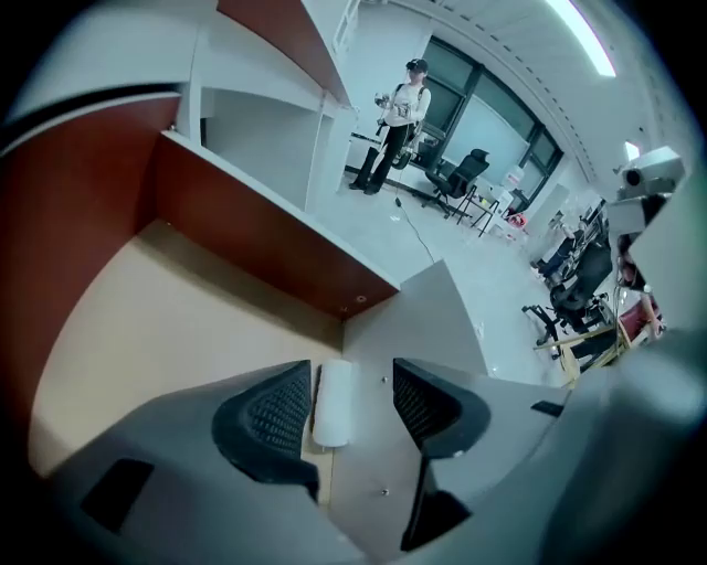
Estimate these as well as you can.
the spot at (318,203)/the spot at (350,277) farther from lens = spot at (318,203)
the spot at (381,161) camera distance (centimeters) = 174
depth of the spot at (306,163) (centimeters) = 55
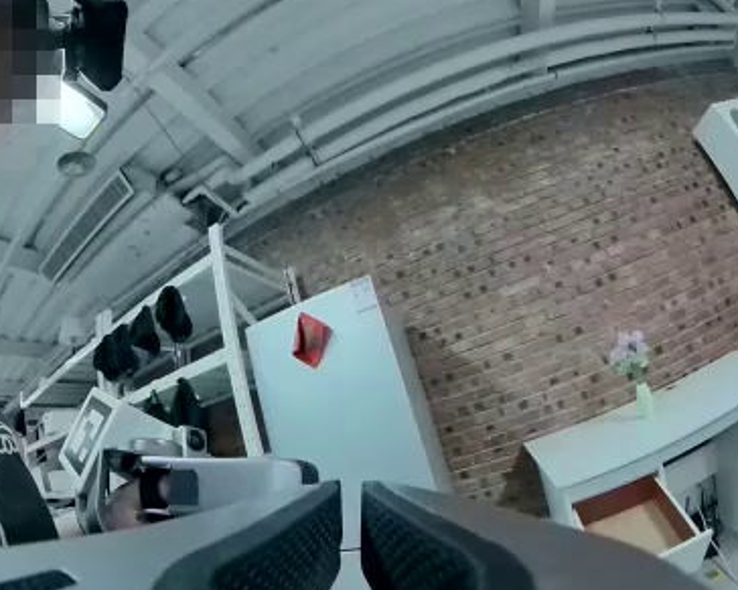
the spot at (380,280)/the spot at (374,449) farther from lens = spot at (380,280)
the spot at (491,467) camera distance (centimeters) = 134
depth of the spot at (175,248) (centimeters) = 211
